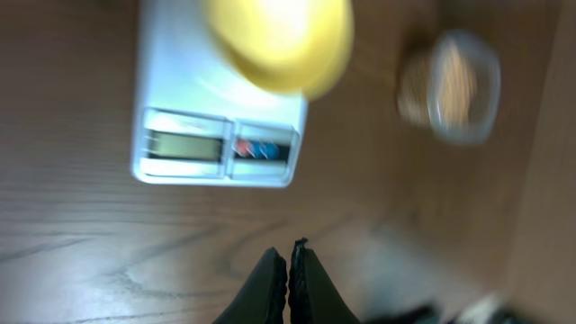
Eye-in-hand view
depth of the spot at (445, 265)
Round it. 23 in.
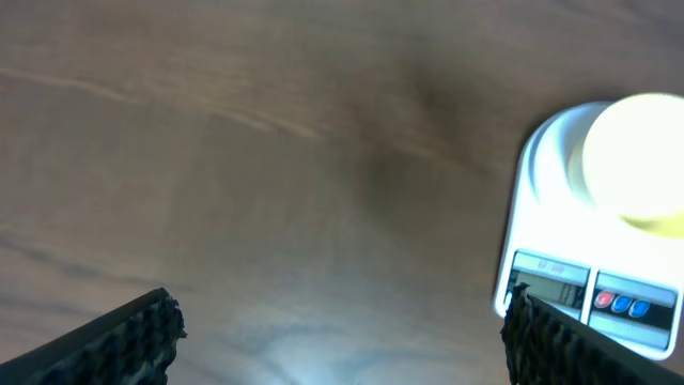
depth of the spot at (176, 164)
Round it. 15 in.
